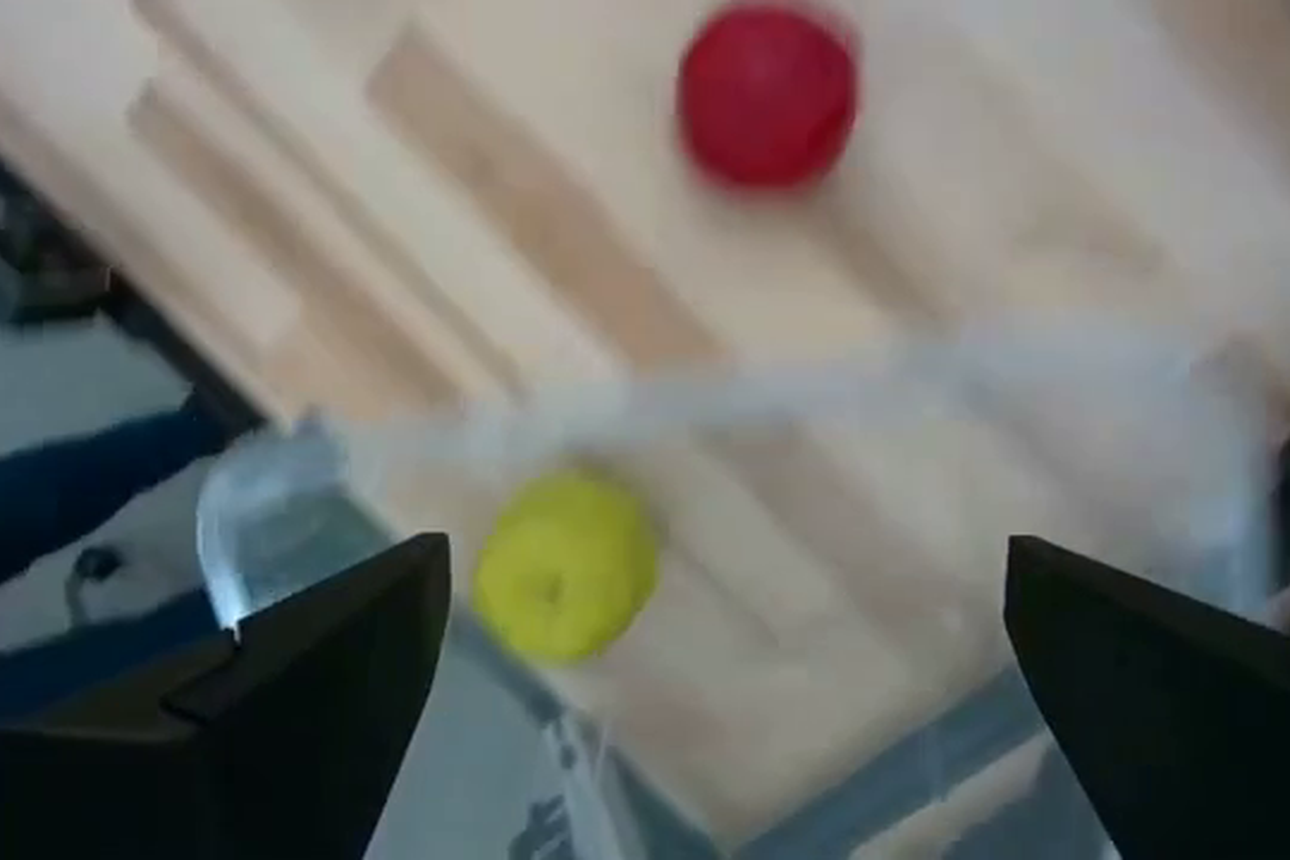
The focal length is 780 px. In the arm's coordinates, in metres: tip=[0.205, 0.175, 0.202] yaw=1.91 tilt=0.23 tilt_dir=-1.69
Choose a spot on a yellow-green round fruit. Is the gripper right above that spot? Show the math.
Yellow-green round fruit: at (567, 562)
Spot straight below the gripper: (794, 346)
Error right in the image ≈ -0.076 m
Error up in the image ≈ -0.071 m
Image right, in the arm's axes = (cos(yaw), sin(yaw)) = (cos(1.91), sin(1.91)) = (-0.333, 0.943)
Image up, in the arm's axes = (-sin(yaw), cos(yaw)) = (-0.943, -0.333)
Move = error right × image right + error up × image up = -0.076 × (-0.333, 0.943) + (-0.071) × (-0.943, -0.333) = (0.092, -0.048) m
Goal = tip + move = (0.205, 0.175) + (0.092, -0.048) = (0.297, 0.127) m
Length of the move = √(0.092² + (-0.048)²) = 0.104 m
Lined up (within 0.02 m)? 0.104 ≥ 0.02, so no
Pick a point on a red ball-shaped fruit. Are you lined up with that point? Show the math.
Red ball-shaped fruit: at (768, 89)
Spot straight below the gripper: (794, 346)
Error right in the image ≈ -0.010 m
Error up in the image ≈ 0.088 m
Image right, in the arm's axes = (cos(yaw), sin(yaw)) = (cos(1.91), sin(1.91)) = (-0.333, 0.943)
Image up, in the arm's axes = (-sin(yaw), cos(yaw)) = (-0.943, -0.333)
Move = error right × image right + error up × image up = -0.010 × (-0.333, 0.943) + 0.088 × (-0.943, -0.333) = (-0.080, -0.039) m
Goal = tip + move = (0.205, 0.175) + (-0.080, -0.039) = (0.125, 0.136) m
Length of the move = √((-0.080)² + (-0.039)²) = 0.089 m
Lined up (within 0.02 m)? 0.089 ≥ 0.02, so no
